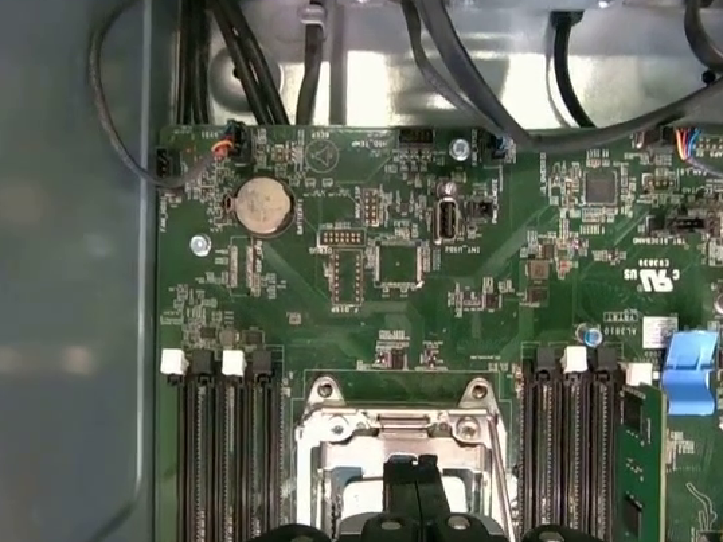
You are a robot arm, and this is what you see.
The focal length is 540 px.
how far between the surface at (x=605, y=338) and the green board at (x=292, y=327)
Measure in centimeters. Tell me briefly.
The distance is about 11.4 cm.
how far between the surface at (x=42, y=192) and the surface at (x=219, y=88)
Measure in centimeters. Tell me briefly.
The distance is about 9.6 cm.
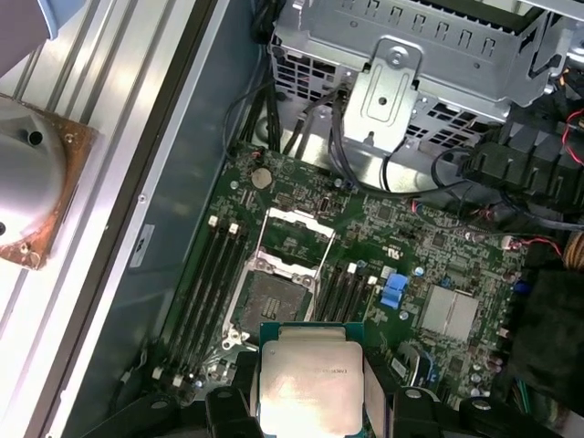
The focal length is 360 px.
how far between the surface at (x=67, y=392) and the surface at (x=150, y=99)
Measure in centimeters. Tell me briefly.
The distance is about 29.3 cm.
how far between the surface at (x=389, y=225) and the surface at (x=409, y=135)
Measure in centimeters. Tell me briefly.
The distance is about 9.5 cm.
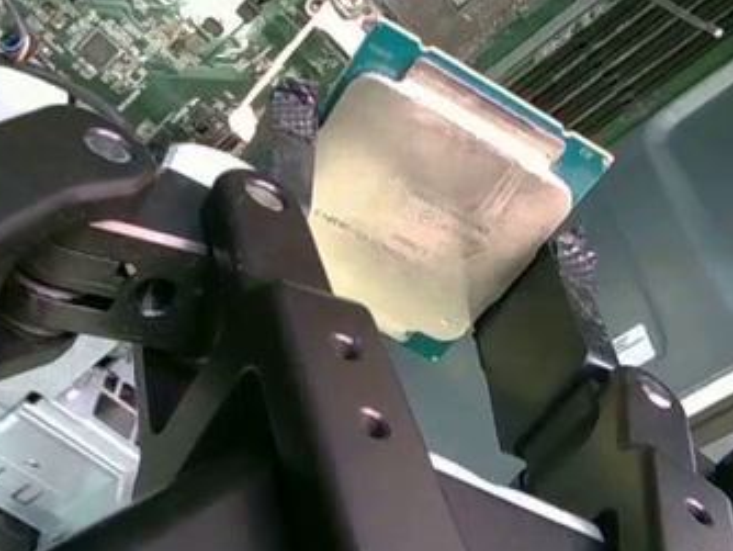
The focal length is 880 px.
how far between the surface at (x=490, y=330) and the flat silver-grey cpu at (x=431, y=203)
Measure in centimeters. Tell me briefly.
The distance is about 2.6 cm.
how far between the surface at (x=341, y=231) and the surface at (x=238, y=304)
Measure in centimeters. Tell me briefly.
The distance is about 5.2 cm.
